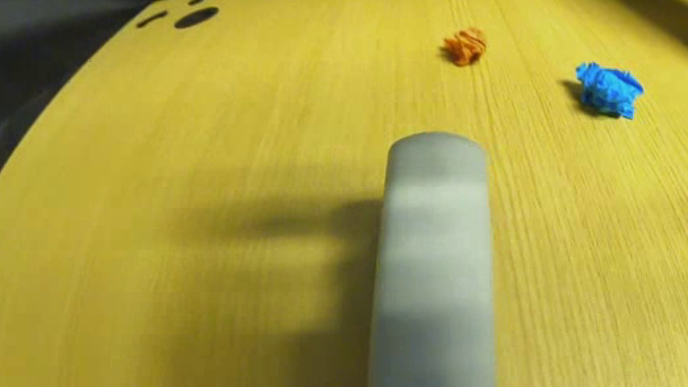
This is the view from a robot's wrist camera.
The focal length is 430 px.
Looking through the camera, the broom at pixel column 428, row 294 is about 11.3cm away.
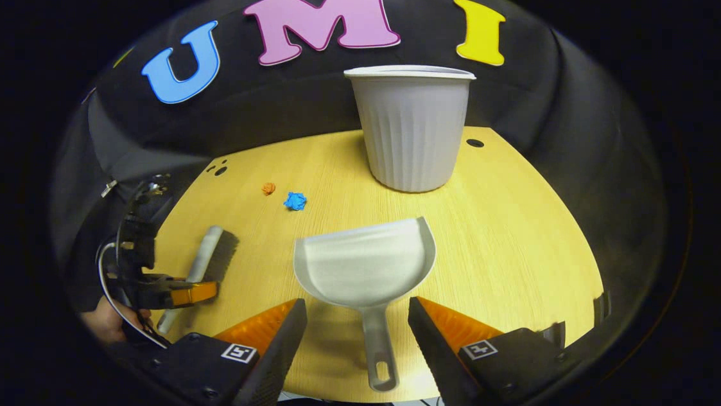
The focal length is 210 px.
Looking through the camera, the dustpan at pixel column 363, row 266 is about 27.4cm away.
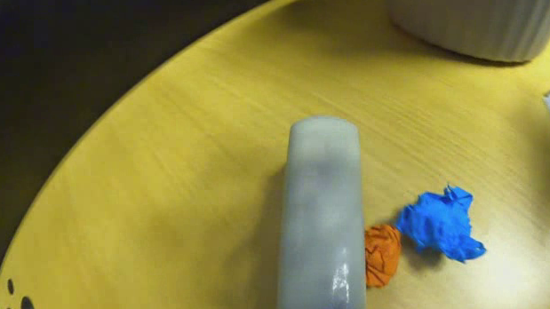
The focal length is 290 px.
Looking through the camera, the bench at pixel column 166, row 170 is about 22.0cm away.
